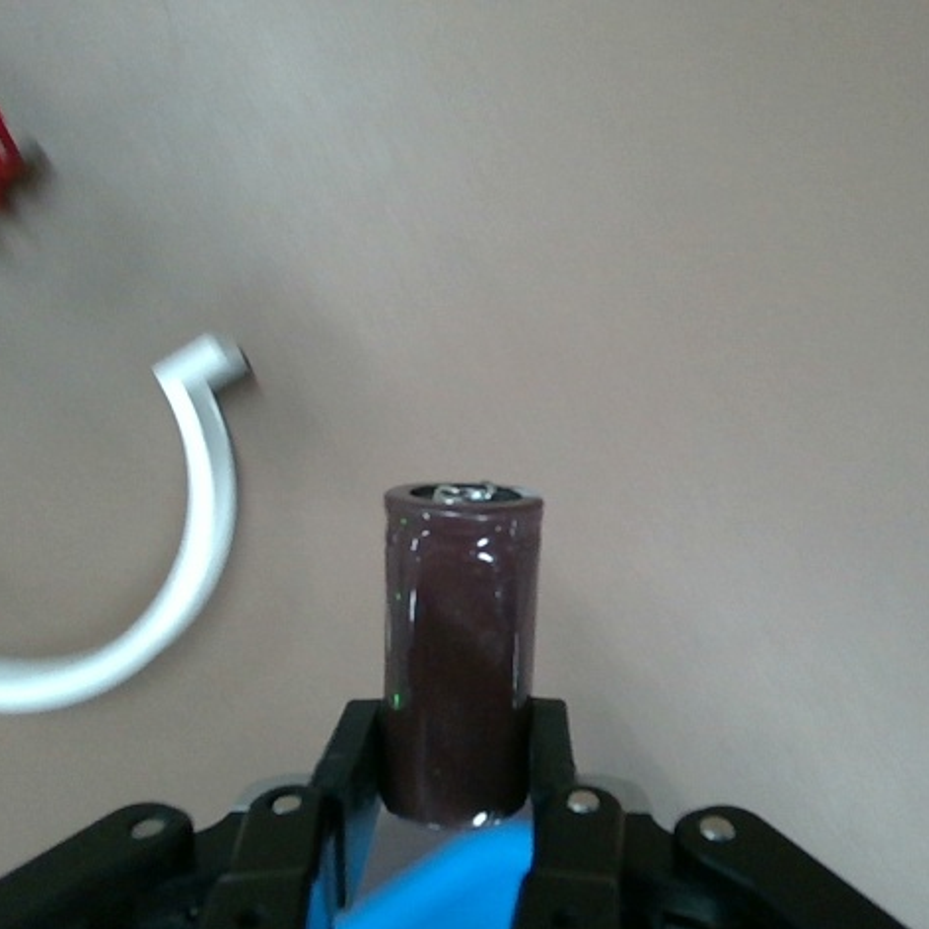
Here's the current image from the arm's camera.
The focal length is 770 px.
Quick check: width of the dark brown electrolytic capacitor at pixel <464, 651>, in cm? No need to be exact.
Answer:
I'd say 3 cm.
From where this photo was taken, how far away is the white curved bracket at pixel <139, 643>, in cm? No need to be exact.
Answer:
Estimated at 28 cm.
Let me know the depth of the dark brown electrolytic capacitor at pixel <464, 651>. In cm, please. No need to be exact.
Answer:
The dark brown electrolytic capacitor at pixel <464, 651> sits about 14 cm away.
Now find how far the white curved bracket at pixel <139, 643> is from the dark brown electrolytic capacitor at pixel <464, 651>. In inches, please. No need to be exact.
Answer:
It's about 8 in.
